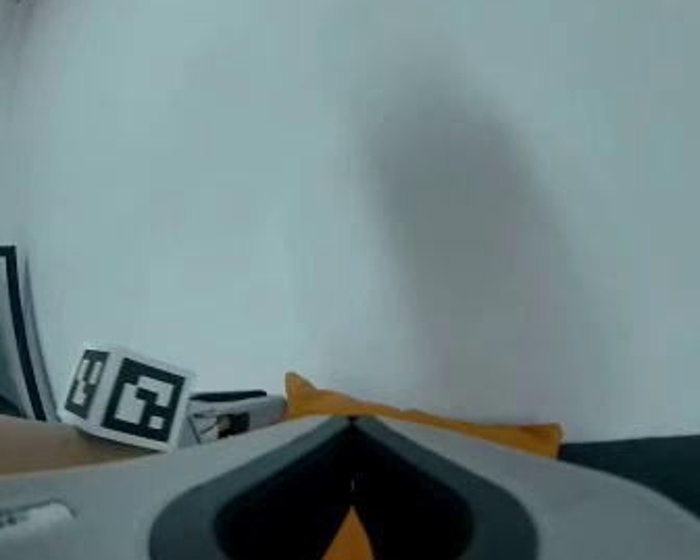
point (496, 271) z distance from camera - 406 mm
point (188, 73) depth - 544 mm
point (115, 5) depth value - 617 mm
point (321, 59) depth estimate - 446 mm
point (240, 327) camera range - 573 mm
